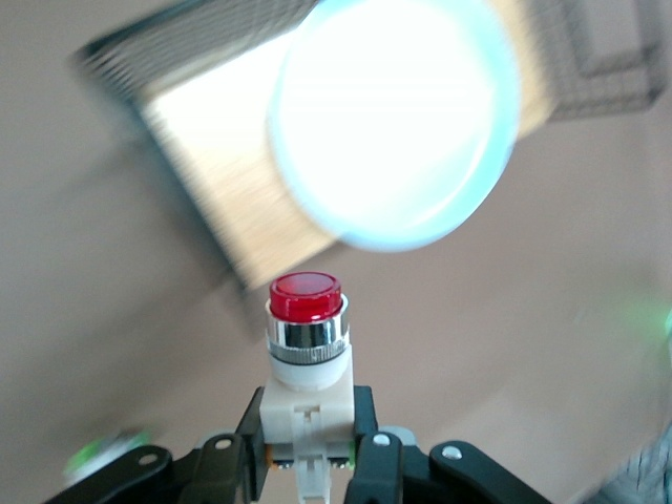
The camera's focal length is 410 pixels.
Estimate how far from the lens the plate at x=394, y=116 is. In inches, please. 11.7 inches.
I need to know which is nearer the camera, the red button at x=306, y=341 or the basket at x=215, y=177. The red button.
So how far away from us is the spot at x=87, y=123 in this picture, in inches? 15.1 inches.
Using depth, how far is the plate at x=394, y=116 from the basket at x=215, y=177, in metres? 0.136 metres.
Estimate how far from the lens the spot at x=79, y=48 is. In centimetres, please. 36.9 centimetres.
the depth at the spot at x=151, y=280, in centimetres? 43.3 centimetres.
